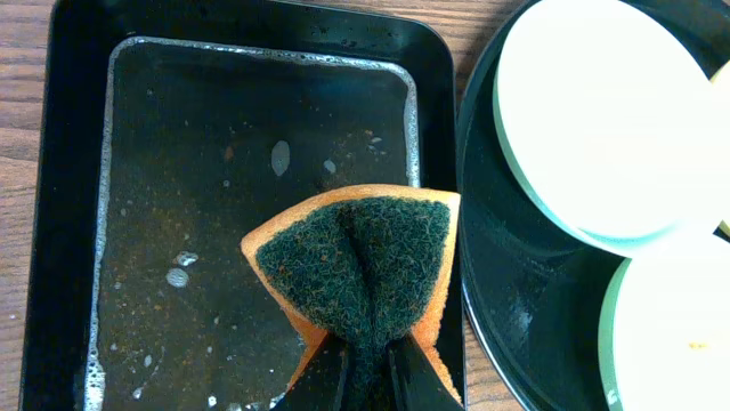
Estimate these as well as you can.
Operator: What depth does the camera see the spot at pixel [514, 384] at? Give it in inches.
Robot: 8.4in
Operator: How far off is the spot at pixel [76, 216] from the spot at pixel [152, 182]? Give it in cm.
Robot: 3.5cm
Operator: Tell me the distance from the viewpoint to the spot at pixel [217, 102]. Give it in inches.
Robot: 8.0in
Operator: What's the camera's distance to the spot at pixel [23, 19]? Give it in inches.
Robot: 7.3in
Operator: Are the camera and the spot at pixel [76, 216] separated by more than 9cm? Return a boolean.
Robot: true
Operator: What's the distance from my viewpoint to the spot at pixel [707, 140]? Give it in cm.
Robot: 27.0cm
